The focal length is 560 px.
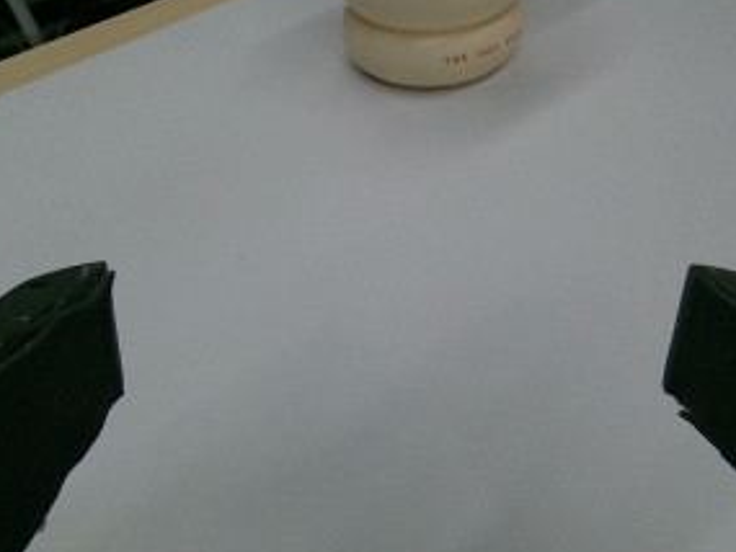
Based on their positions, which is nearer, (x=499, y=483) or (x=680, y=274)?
(x=499, y=483)

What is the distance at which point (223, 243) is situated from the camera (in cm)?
24.5

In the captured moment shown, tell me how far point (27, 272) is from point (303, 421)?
0.148 m

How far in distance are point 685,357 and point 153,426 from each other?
0.164 meters

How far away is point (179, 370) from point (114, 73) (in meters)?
0.238

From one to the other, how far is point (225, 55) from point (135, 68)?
0.058 meters

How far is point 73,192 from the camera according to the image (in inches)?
10.84

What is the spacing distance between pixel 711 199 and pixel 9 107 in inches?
15.07

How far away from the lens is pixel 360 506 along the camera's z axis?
16.9cm

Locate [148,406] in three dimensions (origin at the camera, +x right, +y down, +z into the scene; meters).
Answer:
(-0.078, 0.046, 0.195)

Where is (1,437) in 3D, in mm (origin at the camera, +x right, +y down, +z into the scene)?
(-42, 19, 63)

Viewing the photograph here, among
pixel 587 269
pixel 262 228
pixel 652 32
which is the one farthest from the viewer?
pixel 652 32

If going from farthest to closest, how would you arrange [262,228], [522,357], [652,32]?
[652,32] > [262,228] > [522,357]

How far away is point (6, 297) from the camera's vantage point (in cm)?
7.8

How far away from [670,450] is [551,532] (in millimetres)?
47

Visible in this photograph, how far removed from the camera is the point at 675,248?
0.744 ft

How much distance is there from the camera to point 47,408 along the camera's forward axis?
7.2cm

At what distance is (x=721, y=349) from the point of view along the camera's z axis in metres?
0.082

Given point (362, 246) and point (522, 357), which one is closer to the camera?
point (522, 357)

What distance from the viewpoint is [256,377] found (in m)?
0.200

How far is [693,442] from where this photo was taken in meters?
0.176

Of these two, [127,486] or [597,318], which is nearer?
[127,486]

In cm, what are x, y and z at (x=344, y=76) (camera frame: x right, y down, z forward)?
(-1.4, -11.7, 32.8)
